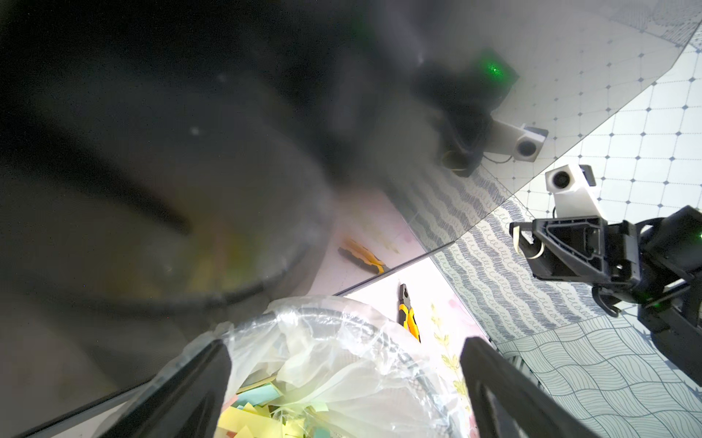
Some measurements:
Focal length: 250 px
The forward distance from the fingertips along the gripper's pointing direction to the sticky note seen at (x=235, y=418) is 6.7 centimeters.
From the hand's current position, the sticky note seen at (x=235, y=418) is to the left.
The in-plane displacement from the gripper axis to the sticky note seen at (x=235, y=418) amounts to 10.9 centimeters left and 18.9 centimeters down.
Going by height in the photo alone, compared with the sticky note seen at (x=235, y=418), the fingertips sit higher.
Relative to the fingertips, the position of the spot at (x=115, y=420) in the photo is lower.
